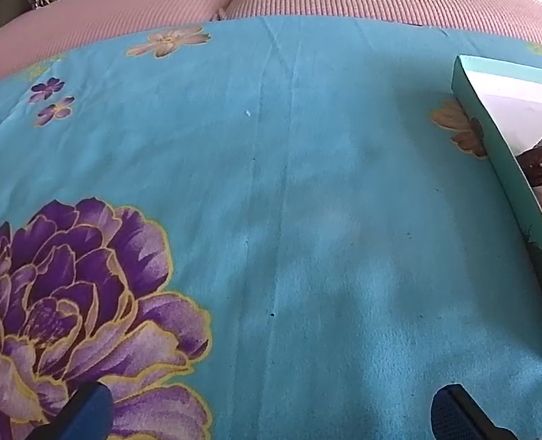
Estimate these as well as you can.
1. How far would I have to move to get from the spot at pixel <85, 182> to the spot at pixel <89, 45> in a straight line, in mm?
About 276 mm.
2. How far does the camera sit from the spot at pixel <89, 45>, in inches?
About 15.7 in.
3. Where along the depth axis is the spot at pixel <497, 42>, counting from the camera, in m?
About 0.344 m.
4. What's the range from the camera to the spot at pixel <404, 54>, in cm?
About 31.4 cm.
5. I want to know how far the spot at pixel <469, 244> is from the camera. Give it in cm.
About 17.2 cm.
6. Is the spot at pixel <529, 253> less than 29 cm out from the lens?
Yes.
